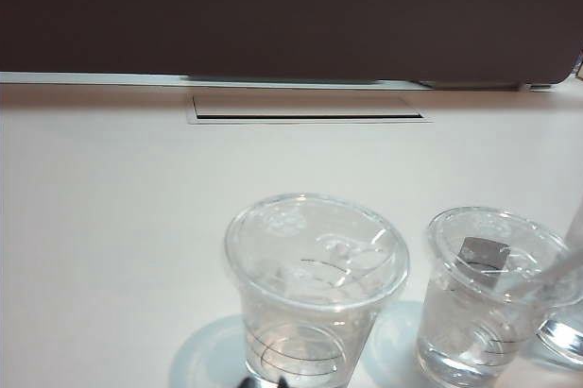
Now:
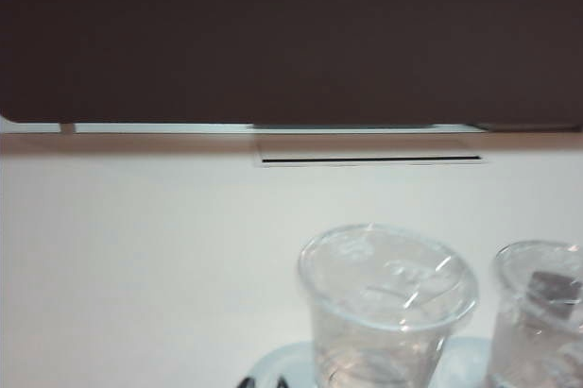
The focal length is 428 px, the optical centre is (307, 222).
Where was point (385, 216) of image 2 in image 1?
[325, 178]
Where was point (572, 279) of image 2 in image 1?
[502, 246]
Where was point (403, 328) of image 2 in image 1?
[335, 308]
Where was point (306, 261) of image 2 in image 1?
[233, 238]
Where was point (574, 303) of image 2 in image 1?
[500, 273]
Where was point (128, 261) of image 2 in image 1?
[44, 229]
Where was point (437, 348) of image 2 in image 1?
[369, 324]
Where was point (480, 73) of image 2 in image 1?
[423, 28]
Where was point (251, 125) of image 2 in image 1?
[185, 76]
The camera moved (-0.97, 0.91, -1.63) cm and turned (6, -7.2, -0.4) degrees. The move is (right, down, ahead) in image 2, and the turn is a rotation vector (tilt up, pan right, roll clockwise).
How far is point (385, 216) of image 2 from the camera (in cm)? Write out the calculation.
Match in image 1: (325, 178)
Lens distortion: small
With the camera's turn undone = (325, 178) rotated by (-6, 7.2, 0.4) degrees = (379, 223)
Disparity in y = 223 - 216 = 7 px, too small to triangulate
Depth ≈ 54.8 cm
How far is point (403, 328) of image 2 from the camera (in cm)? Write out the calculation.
Match in image 1: (335, 308)
Lens distortion: small
With the camera's turn undone = (335, 308) rotated by (-6, 7.2, 0.4) degrees = (391, 358)
Disparity in y = 358 - 328 = 30 px
Pixels from centre = 358 - 222 = 136 px
Depth = (focal length × move down - pixels from centre × move ahead) / disparity = (428 × 0.91 - 136 × (-1.63)) / 30 = (389.48 - (-221.68)) / 30 = 611.16 / 30 = 20.4 cm
